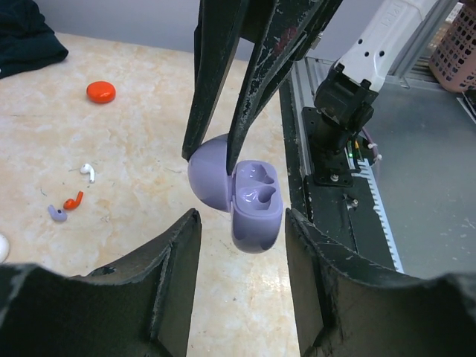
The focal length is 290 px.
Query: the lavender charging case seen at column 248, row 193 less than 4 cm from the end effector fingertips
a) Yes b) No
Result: a
